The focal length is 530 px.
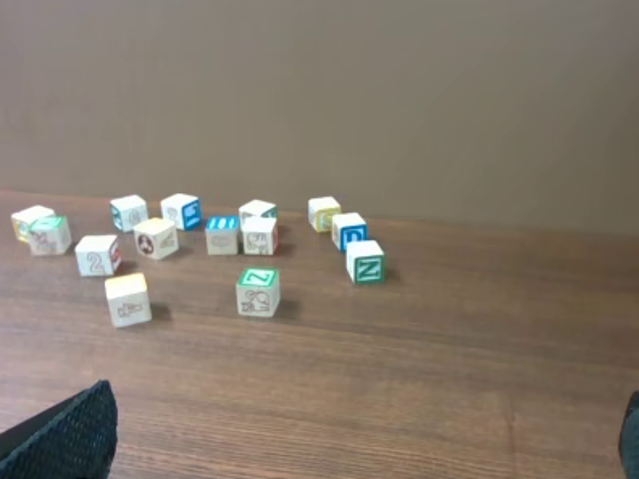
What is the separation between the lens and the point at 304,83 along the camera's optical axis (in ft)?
1.94

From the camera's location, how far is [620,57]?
1.677 ft

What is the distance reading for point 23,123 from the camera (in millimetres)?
685

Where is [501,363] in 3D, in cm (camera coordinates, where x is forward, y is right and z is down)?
(39.5, 14.1, 9.6)

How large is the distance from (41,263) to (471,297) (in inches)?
16.81

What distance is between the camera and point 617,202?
58.1 cm

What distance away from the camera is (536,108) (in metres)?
0.55

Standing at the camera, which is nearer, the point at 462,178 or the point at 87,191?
the point at 462,178

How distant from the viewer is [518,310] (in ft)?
1.50

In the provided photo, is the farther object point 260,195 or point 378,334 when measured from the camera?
point 260,195

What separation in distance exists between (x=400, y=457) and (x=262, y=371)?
12.4cm

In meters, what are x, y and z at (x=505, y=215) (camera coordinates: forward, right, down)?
(0.615, 0.226, -0.029)

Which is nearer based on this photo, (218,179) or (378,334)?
(378,334)

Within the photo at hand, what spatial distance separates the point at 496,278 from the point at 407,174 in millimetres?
174

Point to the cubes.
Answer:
(223, 237)

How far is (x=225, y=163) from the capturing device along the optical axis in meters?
0.66

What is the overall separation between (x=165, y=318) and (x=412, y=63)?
14.17 inches

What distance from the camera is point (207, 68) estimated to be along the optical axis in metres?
0.61
